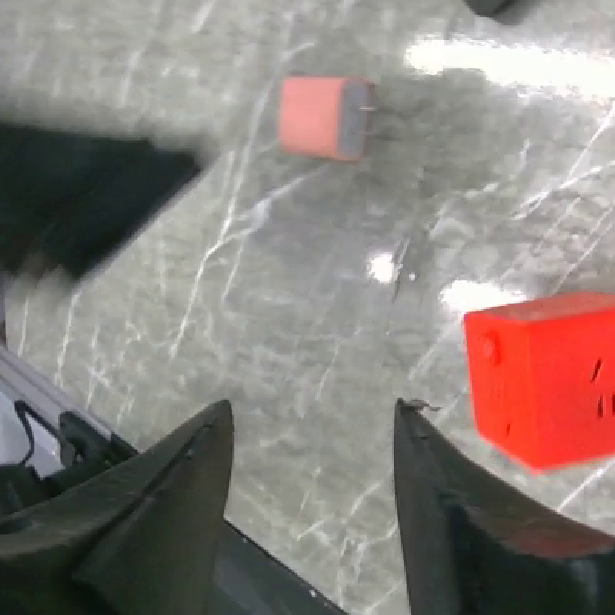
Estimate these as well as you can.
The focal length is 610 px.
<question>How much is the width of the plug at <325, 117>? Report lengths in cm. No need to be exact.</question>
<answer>The plug at <325, 117>: about 5 cm.</answer>
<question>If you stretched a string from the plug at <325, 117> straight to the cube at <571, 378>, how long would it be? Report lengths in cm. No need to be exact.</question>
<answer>Somewhere around 19 cm.</answer>
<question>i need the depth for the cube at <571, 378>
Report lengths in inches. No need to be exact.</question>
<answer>It's roughly 9 in from the lens.</answer>
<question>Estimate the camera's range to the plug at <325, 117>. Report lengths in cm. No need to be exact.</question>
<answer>32 cm or so.</answer>
